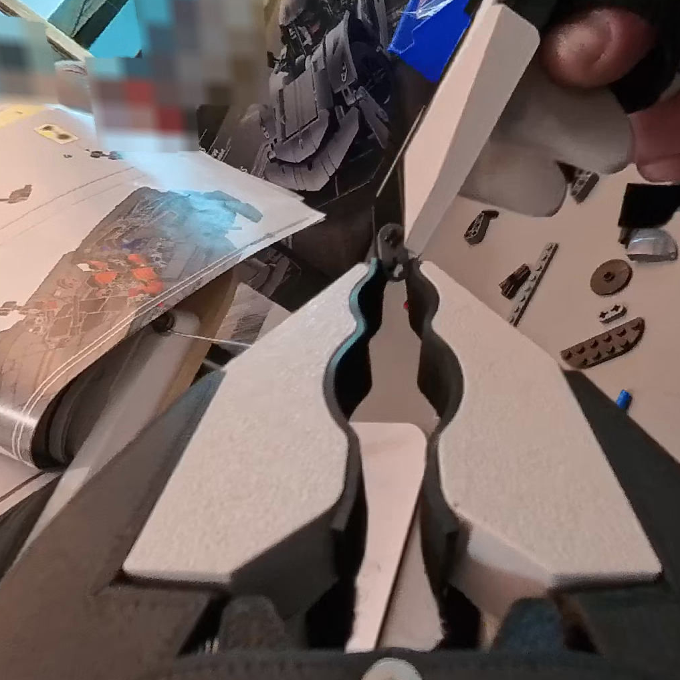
Is the spot at x=646, y=418 farther from the camera than the spot at x=291, y=19, or is it the other way around? spot at x=291, y=19
Tell me the distance from the viewpoint to the spot at x=475, y=77. Measure in cm. 13.0
whether the spot at x=177, y=195 is farther from the viewer than the spot at x=166, y=301 Yes
The spot at x=398, y=463 — depth? Measure in cm. 35.8
Say the depth of the spot at x=65, y=327. Measure in cm. 25.6
Quick check: how far is the spot at x=646, y=418 from the spot at x=177, y=195? Measure in cm. 28.7
